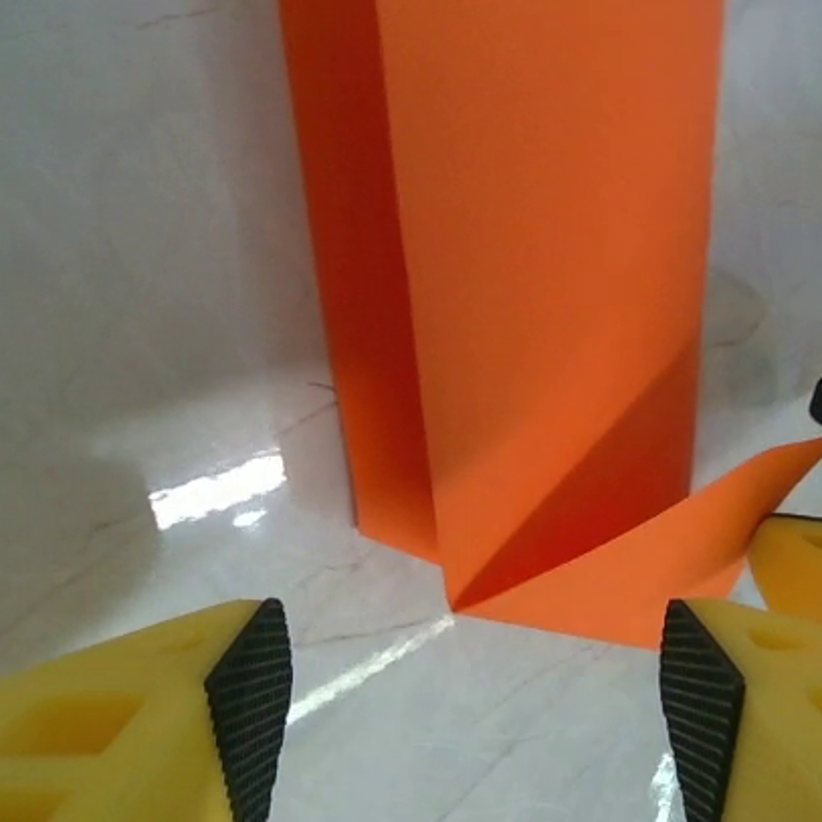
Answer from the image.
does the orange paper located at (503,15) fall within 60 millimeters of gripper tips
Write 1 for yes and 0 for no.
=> 0
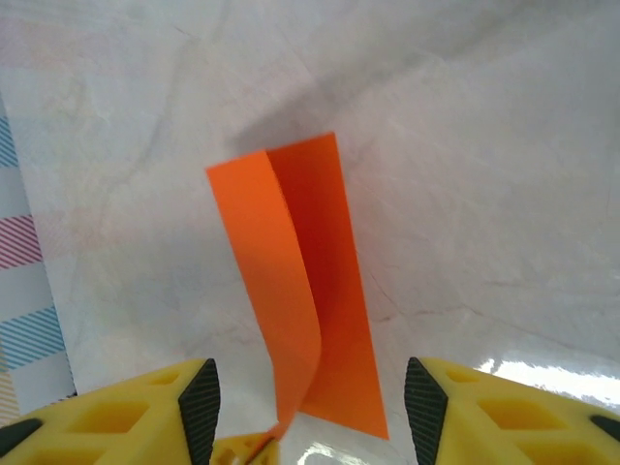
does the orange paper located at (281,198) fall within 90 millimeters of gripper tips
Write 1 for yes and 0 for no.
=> 0
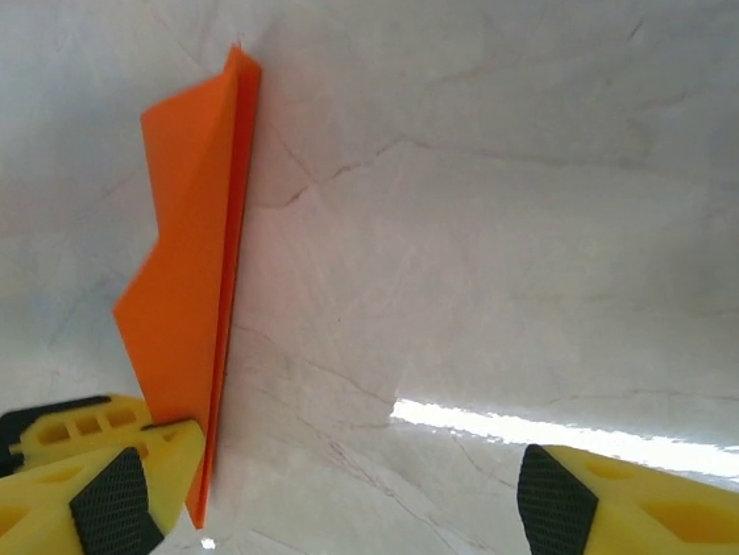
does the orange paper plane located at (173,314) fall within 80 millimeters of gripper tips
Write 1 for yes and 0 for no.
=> 0
